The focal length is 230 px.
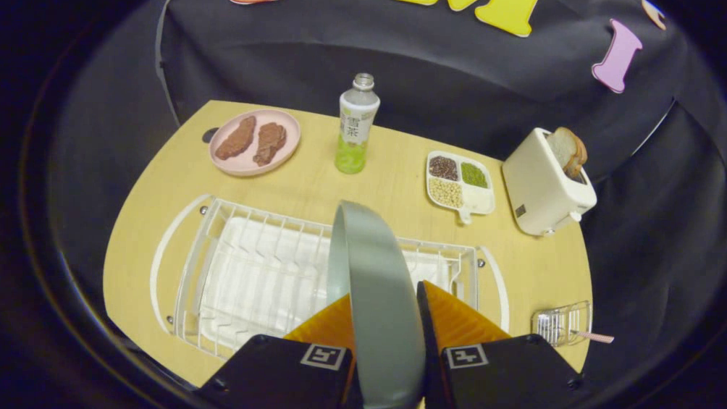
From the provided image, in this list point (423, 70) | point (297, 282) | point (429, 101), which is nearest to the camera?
point (297, 282)

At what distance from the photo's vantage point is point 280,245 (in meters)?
0.35

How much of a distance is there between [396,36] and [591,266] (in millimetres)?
1036

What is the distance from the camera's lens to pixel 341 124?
361 mm

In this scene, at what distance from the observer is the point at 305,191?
0.43 metres

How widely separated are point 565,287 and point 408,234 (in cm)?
43.1

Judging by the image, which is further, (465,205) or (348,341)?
(465,205)

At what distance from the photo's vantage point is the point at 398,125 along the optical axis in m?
0.61

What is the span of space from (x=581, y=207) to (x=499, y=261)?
8.57 inches

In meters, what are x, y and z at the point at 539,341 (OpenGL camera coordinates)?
(0.064, -0.064, -0.055)

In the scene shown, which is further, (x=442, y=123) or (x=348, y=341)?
(x=442, y=123)

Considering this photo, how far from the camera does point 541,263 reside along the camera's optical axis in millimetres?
397

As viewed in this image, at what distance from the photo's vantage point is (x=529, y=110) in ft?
1.53

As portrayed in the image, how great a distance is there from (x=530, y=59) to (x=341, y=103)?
1.560ft

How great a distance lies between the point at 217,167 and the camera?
1.399 ft

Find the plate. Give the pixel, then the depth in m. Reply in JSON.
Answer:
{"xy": [379, 304], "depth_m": 0.094}

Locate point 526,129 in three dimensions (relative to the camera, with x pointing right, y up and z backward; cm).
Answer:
(46.7, 25.3, -52.2)

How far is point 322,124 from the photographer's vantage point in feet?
1.81

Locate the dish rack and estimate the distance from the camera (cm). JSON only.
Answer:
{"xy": [256, 276], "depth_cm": 31.8}
